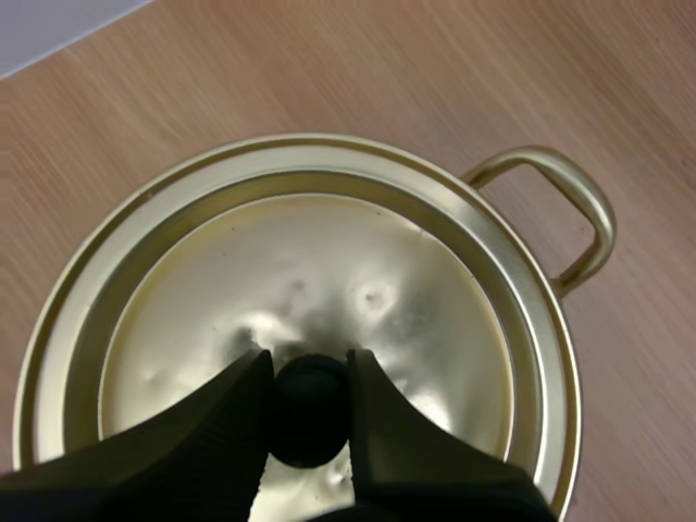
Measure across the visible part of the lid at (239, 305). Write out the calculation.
True size: about 16.2 cm
Edges: (54, 290), (567, 334)
Size in pixels = sqrt((567 - 54)^2 + (334 - 290)^2) = 515 px
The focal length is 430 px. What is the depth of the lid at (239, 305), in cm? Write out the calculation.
Depth = focal length * true size / size in pixels = 430 * 16.2 / 515 = 13.5 cm
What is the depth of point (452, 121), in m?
0.238
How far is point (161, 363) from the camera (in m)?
0.137
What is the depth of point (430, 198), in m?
0.142
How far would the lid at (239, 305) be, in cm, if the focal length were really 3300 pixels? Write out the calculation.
Depth = focal length * true size / size in pixels = 3300 * 16.2 / 515 = 103.8 cm
